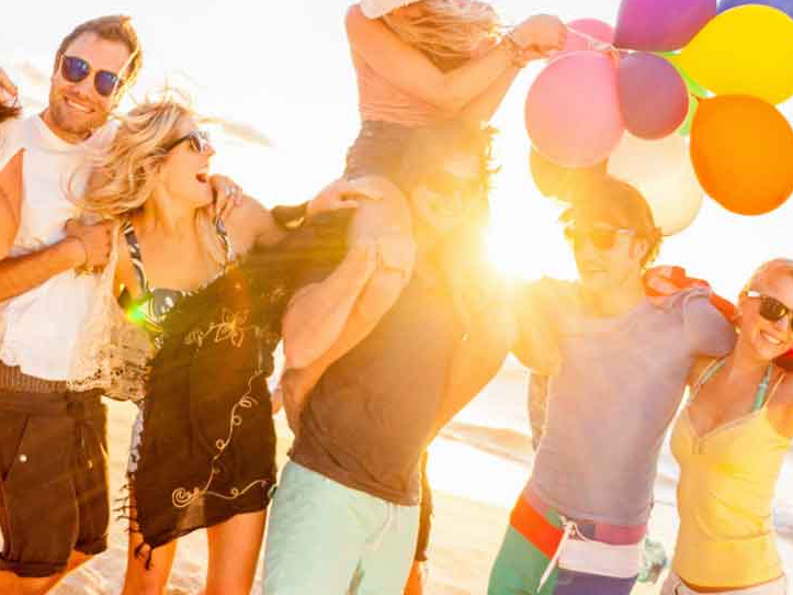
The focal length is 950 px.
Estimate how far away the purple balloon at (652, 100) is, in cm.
368.8
